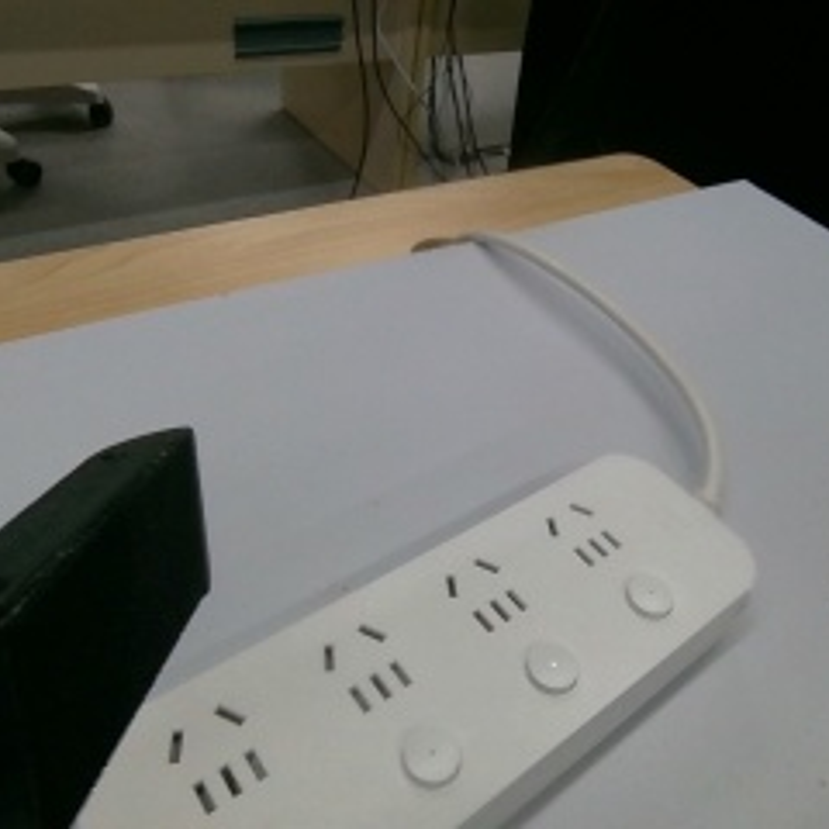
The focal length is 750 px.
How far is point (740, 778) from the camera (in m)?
0.221
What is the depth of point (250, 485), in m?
0.275
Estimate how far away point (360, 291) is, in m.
0.370
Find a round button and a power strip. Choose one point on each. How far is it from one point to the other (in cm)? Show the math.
Round button: at (430, 751), depth ≈ 18.2 cm
Power strip: at (426, 699), depth ≈ 19.3 cm
Gap across the image ≈ 0.9 cm
Depth gap = 19.3 - 18.2 = 1.1 cm
Distance = √(gap across the image² + depth gap²) = √(0.9² + 1.1²) = 1.4 cm
